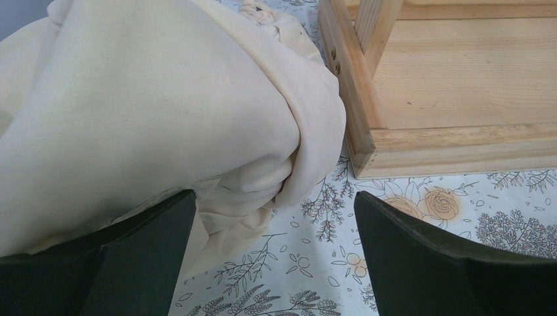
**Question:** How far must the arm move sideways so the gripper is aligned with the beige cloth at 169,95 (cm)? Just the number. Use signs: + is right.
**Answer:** -3.5

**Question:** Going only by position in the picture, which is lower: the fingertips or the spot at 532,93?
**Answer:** the fingertips

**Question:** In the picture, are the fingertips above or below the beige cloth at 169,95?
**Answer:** below

